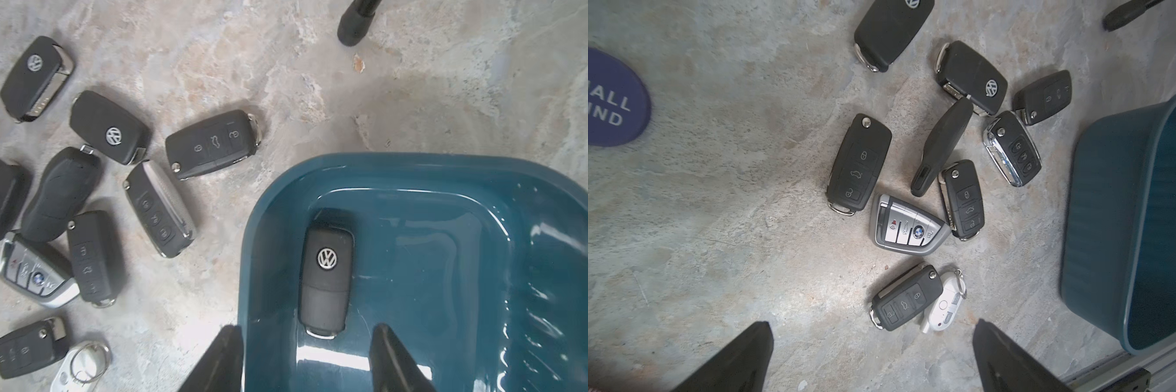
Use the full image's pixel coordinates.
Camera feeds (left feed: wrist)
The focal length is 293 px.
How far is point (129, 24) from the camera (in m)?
0.24
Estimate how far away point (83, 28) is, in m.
0.25
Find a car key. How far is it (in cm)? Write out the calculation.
Location: (327, 277)
Endpoints: (318, 337), (332, 226)
Apparent size = sqrt((332 - 318)**2 + (337 - 226)**2) = 112 px
Actual size ~ 6.8 cm
Depth = focal length * actual size / apparent size = 293 * 6.8 / 112 = 17.8 cm
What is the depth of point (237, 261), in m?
0.22
